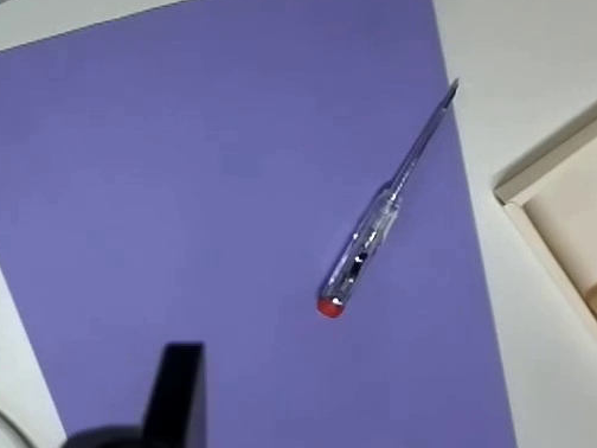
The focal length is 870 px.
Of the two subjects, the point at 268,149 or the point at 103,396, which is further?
the point at 103,396

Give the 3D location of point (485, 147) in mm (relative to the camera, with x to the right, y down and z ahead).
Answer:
(99, -40, 469)

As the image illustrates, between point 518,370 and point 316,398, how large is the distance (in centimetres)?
11.9

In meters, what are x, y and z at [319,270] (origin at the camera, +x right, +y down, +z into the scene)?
(0.011, 0.026, 0.485)

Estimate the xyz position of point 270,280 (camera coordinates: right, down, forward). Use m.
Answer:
(-0.016, 0.032, 0.485)

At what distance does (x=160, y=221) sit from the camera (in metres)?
0.473

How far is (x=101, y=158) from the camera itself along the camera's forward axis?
46.3 centimetres

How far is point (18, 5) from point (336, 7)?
0.160m

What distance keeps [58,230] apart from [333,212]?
0.150 metres

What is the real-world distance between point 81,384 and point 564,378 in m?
0.283

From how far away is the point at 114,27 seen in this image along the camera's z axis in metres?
0.445

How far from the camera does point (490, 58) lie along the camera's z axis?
45.7 cm

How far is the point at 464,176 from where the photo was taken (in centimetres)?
47.4

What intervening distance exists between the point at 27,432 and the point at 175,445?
419 millimetres

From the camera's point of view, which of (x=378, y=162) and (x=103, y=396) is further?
(x=103, y=396)

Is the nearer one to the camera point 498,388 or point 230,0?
point 230,0

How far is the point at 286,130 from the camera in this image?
46.2 cm

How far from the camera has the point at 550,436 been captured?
0.521 meters

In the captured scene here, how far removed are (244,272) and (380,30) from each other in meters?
0.148

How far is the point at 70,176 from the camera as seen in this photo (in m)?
0.465

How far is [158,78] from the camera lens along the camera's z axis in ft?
1.485
